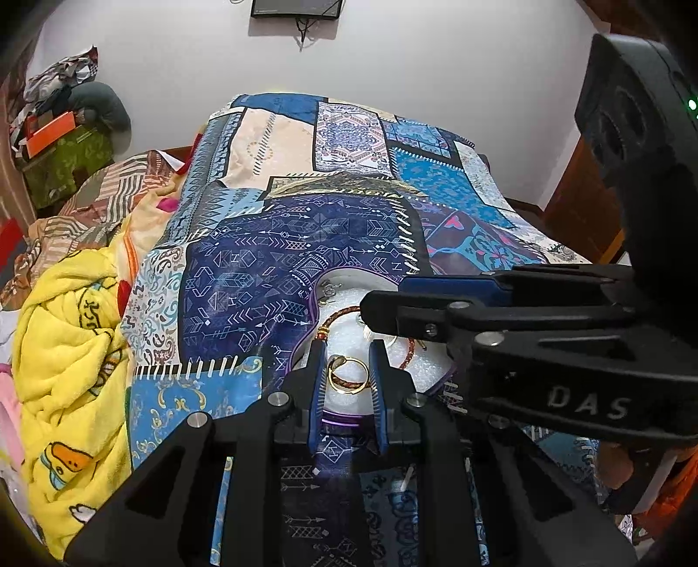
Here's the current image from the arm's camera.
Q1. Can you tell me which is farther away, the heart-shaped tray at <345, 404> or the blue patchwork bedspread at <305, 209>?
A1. blue patchwork bedspread

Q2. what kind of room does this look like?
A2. a bedroom

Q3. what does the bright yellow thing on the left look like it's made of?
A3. soft, plush fabric

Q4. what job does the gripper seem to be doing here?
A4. picking up or placing jewelry

